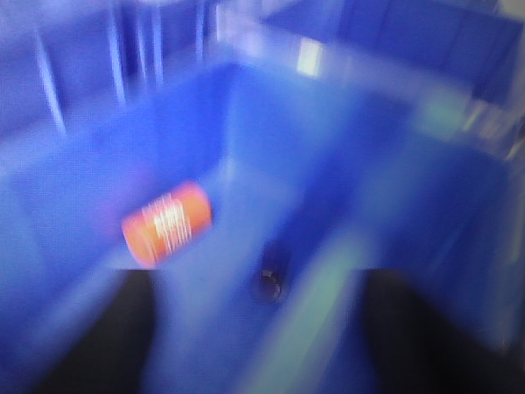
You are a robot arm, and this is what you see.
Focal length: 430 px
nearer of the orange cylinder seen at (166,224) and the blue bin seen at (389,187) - The orange cylinder
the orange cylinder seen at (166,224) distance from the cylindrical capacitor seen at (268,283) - 11.4 centimeters
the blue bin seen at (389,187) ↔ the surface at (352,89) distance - 11.6 centimeters
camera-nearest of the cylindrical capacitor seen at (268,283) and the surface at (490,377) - The surface at (490,377)
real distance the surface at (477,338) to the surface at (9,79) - 42.6 centimeters
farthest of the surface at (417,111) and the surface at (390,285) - The surface at (417,111)
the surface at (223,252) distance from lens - 44.6 centimeters
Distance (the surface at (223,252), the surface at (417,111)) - 23.7 centimeters
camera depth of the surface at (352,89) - 42.4 centimeters
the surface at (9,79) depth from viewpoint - 38.6 centimeters
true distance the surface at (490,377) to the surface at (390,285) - 3.4 centimeters
